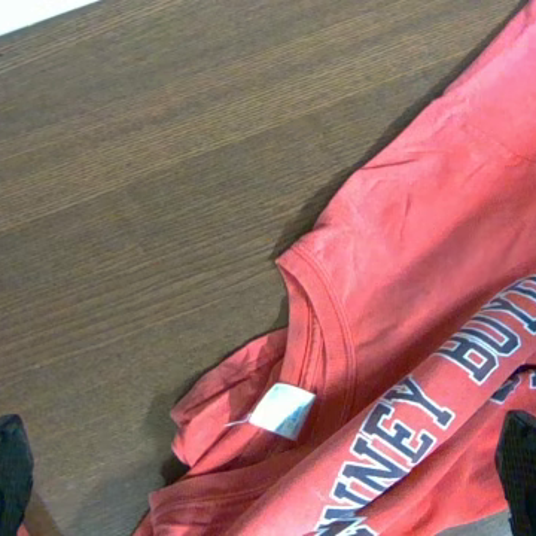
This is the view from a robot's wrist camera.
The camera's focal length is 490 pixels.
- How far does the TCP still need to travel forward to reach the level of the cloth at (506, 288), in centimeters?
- approx. 21.1 centimeters
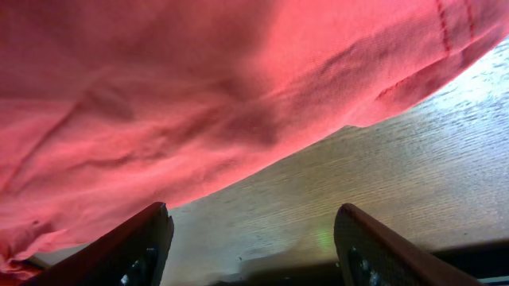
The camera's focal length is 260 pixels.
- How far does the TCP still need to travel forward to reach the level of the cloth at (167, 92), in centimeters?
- approx. 6.9 centimeters
